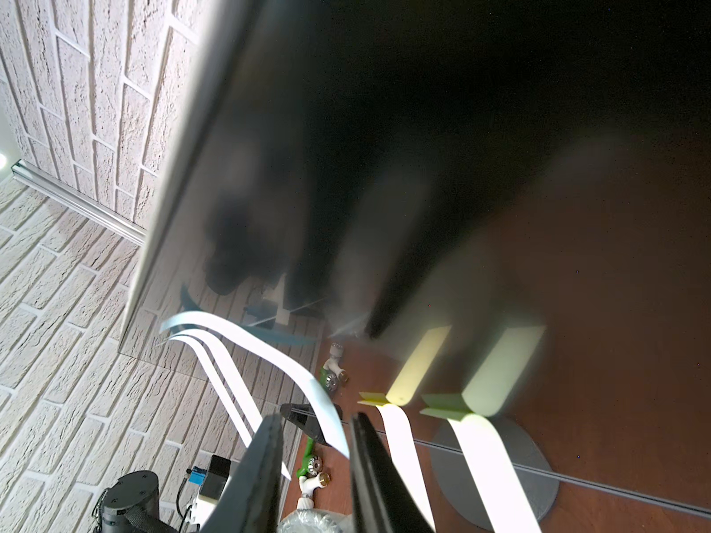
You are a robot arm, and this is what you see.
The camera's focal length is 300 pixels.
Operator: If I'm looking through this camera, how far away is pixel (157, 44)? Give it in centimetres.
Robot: 36
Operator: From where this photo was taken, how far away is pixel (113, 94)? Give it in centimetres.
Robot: 43
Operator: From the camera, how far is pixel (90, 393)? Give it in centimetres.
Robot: 62
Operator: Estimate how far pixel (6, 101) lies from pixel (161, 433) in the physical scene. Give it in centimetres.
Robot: 74
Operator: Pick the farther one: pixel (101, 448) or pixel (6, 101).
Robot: pixel (101, 448)
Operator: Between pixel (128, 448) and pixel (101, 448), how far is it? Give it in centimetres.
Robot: 5
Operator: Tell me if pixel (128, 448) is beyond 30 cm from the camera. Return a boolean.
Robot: true
